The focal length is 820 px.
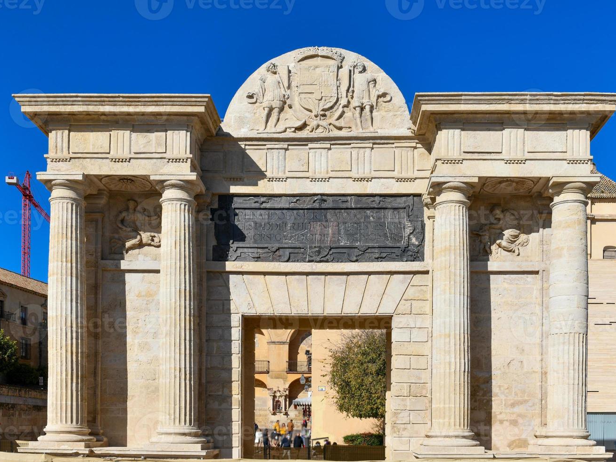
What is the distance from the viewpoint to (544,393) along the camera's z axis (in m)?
16.5

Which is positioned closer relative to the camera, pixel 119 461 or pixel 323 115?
pixel 119 461

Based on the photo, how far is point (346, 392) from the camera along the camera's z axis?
3737cm

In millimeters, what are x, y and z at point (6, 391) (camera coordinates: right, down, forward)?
(-12139, 6477, 33029)

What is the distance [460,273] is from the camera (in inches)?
632

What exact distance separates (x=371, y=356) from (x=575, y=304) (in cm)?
2237

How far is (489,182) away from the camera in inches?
647

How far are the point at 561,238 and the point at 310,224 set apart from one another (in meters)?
5.06

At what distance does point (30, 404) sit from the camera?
116 ft

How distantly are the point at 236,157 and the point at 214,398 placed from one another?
5.06m

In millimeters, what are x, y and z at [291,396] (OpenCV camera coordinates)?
(-1195, 12001, 59350)

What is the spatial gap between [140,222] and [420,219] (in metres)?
5.90

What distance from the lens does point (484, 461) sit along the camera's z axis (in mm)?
14883

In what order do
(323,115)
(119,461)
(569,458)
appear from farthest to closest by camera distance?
1. (323,115)
2. (569,458)
3. (119,461)

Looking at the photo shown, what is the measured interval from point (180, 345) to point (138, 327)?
53.6 inches

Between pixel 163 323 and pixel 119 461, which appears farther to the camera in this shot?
pixel 163 323

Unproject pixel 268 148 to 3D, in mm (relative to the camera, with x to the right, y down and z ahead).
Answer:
(-840, -1744, 17379)

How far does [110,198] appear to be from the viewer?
57.4 feet

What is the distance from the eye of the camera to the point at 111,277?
56.4 feet

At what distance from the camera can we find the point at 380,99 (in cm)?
1751

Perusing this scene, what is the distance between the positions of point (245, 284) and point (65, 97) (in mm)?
5200

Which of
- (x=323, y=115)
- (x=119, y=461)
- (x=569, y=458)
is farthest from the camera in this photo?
(x=323, y=115)
